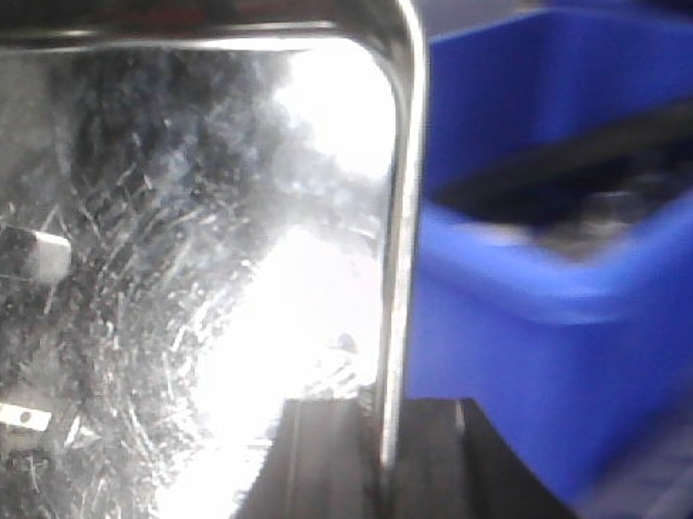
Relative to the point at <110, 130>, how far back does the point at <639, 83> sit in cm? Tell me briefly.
56.2 centimeters, approximately.
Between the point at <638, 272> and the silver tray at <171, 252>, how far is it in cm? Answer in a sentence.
They're about 20.1 centimeters apart.
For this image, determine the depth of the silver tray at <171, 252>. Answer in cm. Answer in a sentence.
I'd estimate 14.6 centimeters.
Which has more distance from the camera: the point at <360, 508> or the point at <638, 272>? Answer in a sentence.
It would be the point at <638, 272>.
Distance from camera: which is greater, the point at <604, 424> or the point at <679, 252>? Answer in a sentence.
My answer is the point at <604, 424>.
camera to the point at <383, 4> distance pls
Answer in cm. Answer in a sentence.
That's 13.8 centimeters.
